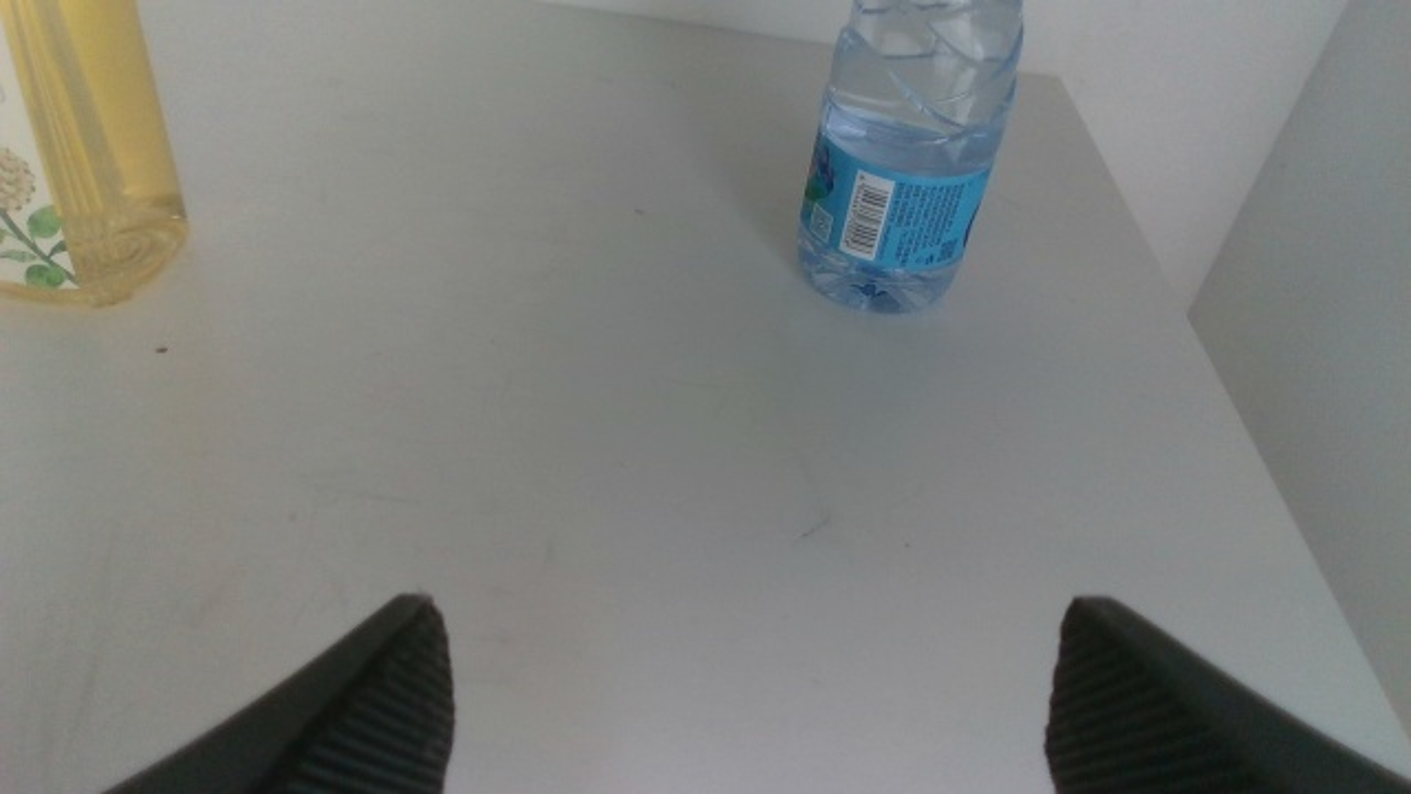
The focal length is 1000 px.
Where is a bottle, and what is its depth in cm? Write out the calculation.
Position in the image: (918, 98)
Edge pixels: (819, 130), (990, 165)
Apparent size = sqrt((990 - 819)^2 + (165 - 130)^2) = 175 px
Real size: about 6.1 cm
Distance = focal length * real size / apparent size = 1000 * 6.1 / 175 = 34.9 cm
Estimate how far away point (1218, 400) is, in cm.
37.8
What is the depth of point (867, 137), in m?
0.347
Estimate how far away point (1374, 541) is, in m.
0.471
